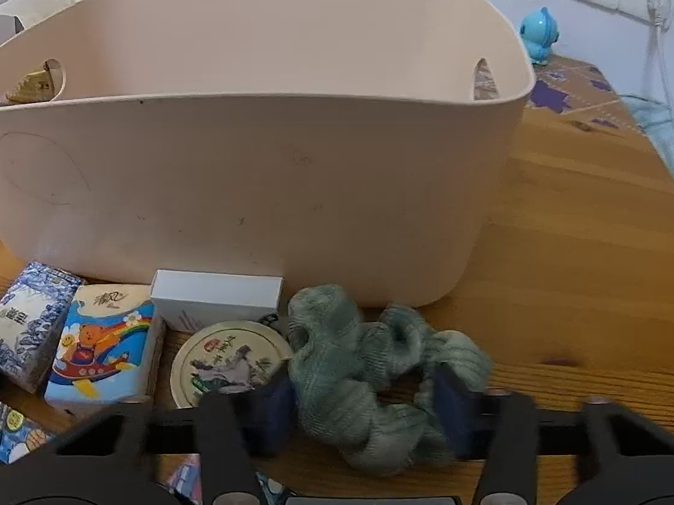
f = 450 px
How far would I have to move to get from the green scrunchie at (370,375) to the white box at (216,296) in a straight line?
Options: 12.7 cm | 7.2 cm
7.2 cm

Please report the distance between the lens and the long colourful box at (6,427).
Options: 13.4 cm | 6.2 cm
13.4 cm

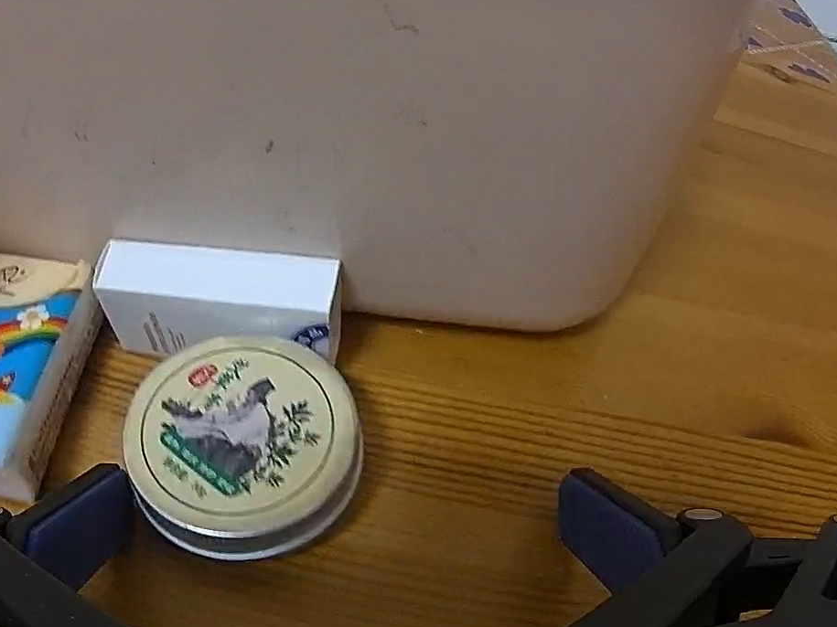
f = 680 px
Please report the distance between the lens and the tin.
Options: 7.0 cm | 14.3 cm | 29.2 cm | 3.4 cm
14.3 cm

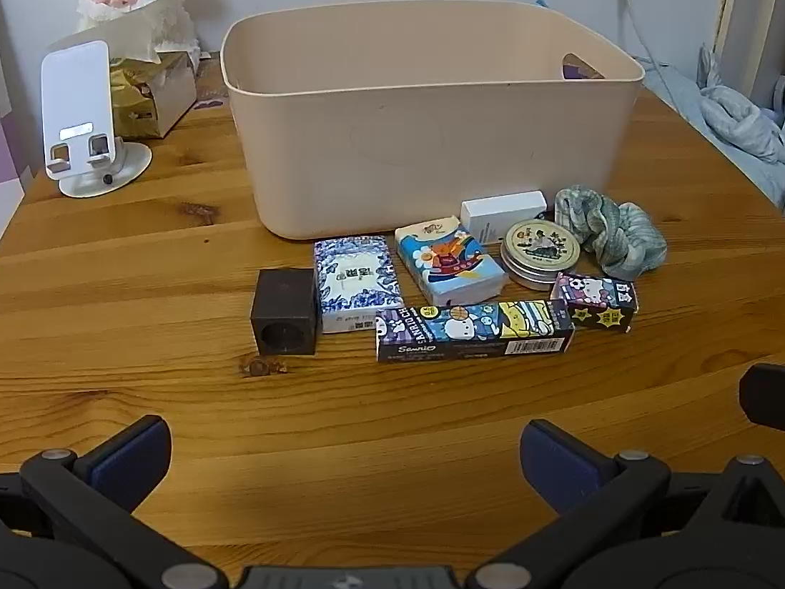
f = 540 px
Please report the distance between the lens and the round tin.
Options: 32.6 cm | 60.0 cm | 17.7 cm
32.6 cm

